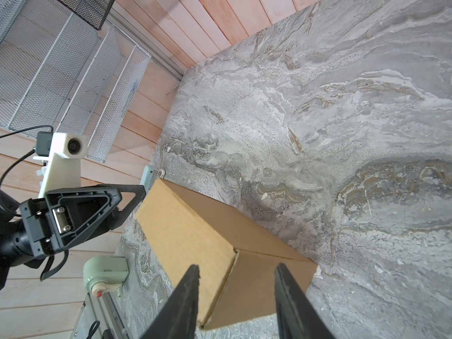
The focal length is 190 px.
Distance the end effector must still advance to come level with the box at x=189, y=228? 5.3 cm
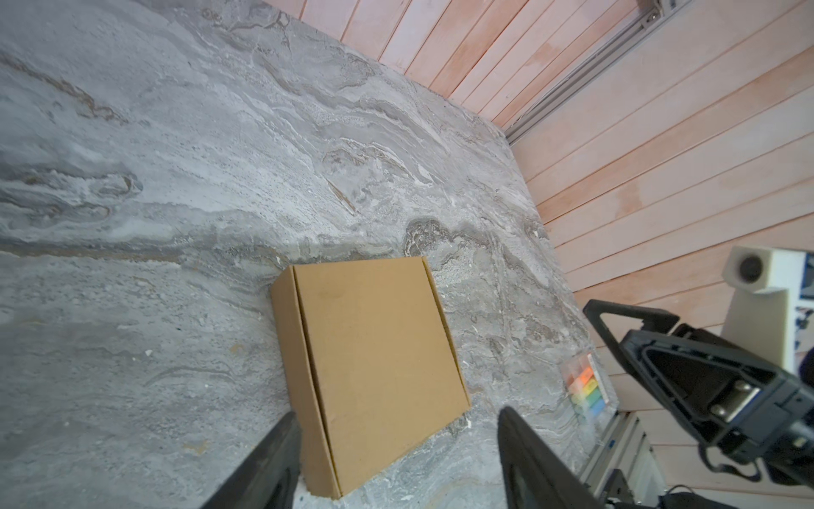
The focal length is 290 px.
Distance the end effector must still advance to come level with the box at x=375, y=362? 10.1 cm
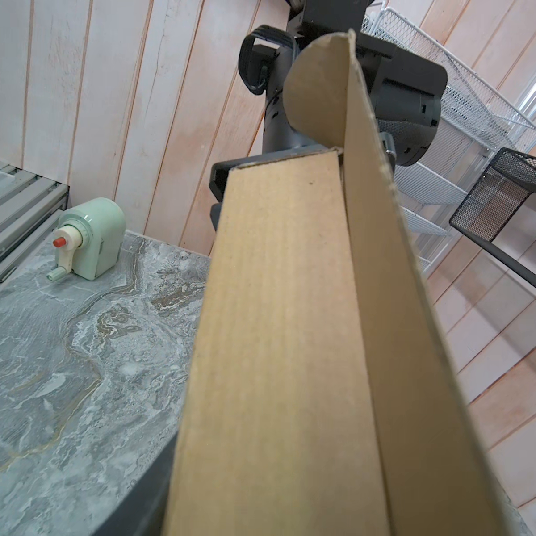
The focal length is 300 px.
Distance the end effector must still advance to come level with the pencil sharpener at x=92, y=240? 28.1 cm
